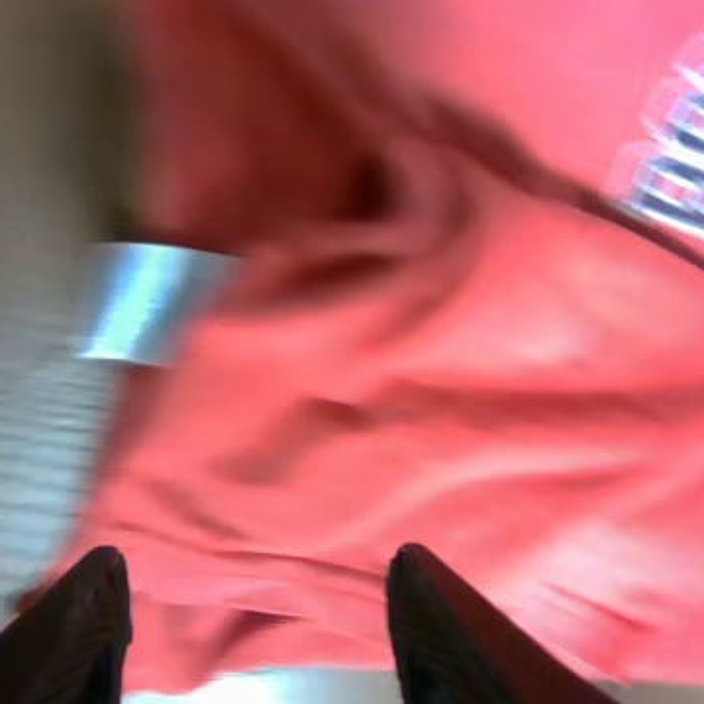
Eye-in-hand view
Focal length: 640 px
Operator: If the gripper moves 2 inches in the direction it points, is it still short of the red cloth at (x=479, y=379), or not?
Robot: Yes.
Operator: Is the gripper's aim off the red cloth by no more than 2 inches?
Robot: No.
